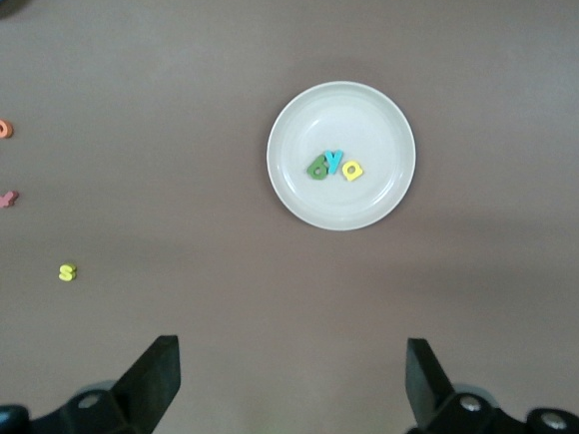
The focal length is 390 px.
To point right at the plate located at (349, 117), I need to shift 5 centimeters to the right and 14 centimeters up.
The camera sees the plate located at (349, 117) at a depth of 52 centimeters.
